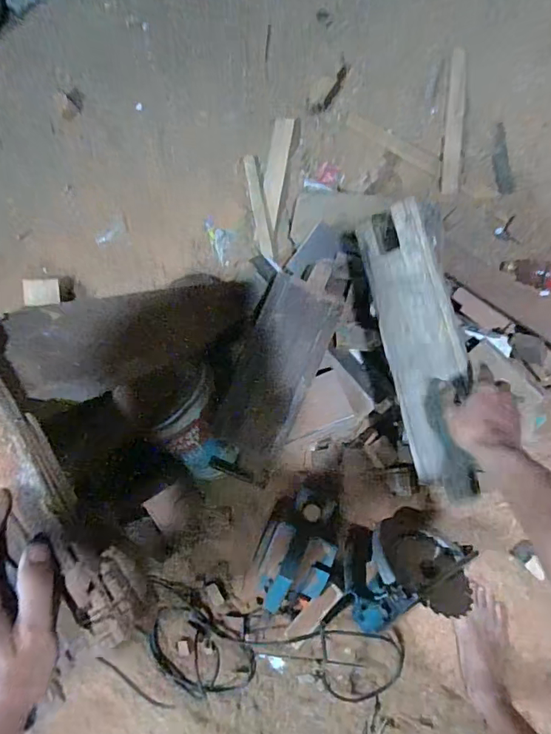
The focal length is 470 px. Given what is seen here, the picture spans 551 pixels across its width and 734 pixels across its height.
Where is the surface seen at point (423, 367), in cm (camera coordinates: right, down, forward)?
(21.7, 0.1, 68.4)

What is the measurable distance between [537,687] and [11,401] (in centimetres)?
112.0

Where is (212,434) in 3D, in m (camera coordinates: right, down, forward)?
(-0.115, 0.124, 0.856)

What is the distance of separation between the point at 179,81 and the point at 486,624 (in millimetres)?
1486

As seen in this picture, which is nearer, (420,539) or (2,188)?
(420,539)

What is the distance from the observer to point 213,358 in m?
0.847

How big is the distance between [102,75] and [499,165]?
106.6 centimetres

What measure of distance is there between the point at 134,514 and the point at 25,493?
61.7 cm

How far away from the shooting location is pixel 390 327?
0.731 metres

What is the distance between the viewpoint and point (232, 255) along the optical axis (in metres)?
1.186

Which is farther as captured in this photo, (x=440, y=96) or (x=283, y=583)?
(x=440, y=96)

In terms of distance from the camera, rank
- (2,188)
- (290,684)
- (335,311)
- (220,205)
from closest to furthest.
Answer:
(335,311)
(290,684)
(220,205)
(2,188)

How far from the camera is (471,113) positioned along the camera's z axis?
1.035m

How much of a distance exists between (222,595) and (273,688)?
0.233 meters

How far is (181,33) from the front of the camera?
4.086ft

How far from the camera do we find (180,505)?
1002 millimetres

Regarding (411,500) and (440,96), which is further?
(440,96)

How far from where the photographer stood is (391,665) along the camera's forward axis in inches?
39.05

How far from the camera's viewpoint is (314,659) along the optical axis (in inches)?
39.07

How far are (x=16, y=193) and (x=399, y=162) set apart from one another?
1097mm

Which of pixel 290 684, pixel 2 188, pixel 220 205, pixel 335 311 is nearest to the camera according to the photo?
pixel 335 311

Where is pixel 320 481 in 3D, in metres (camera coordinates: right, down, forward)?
(0.092, 0.237, 0.963)

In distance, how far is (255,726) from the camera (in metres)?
1.024
